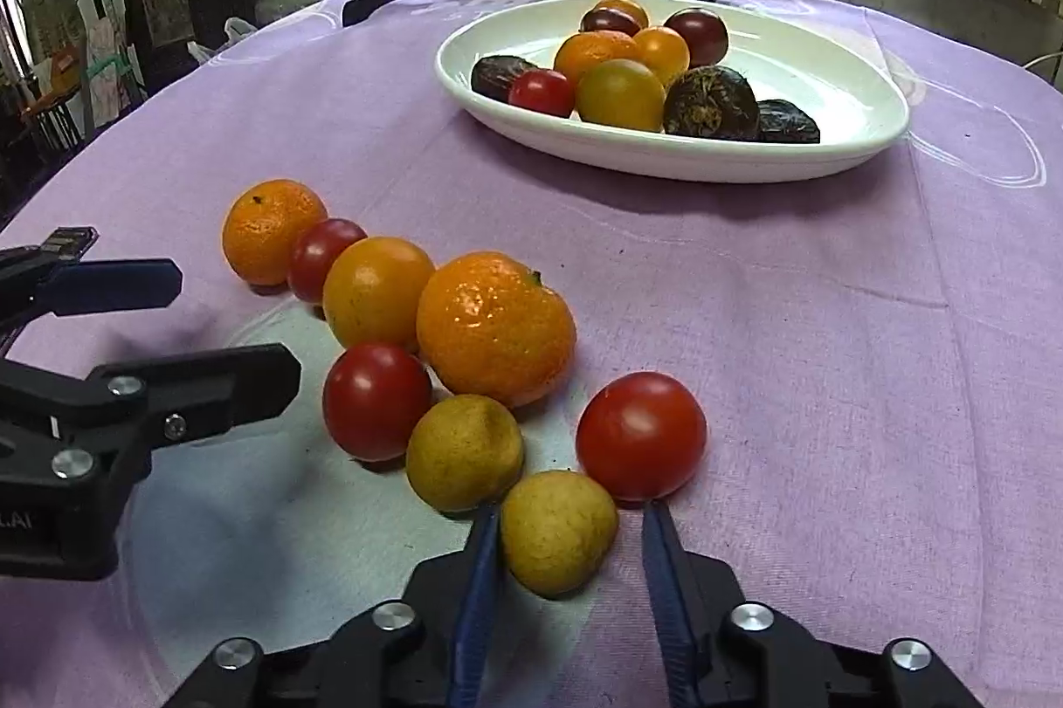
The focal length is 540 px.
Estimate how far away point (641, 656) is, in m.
0.107
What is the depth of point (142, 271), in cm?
14.3
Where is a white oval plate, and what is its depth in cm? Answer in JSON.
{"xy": [855, 102], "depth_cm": 24.7}
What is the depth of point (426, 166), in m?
0.226
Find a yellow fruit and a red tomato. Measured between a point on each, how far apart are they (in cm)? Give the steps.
Yellow fruit: at (559, 519), depth: about 10.7 cm
Red tomato: at (641, 433), depth: about 11.7 cm
Gap across the image: about 2.4 cm
Depth gap = 11.7 - 10.7 = 1.0 cm
Total distance = sqrt(gap across the image^2 + depth gap^2) = sqrt(2.4^2 + 1.0^2) = 2.6 cm
